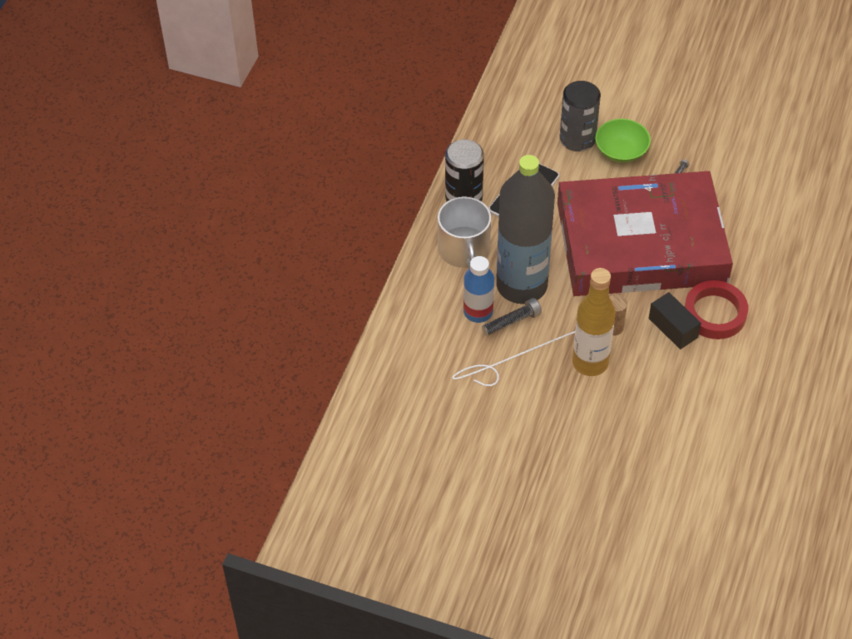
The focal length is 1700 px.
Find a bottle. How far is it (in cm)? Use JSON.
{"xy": [524, 233], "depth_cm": 271.1}
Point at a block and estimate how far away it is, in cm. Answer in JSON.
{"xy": [674, 320], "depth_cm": 278.7}
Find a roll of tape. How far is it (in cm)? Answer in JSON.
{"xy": [726, 294], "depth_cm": 285.6}
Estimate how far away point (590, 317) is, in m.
2.66
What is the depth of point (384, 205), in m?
4.16
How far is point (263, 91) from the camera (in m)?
4.38
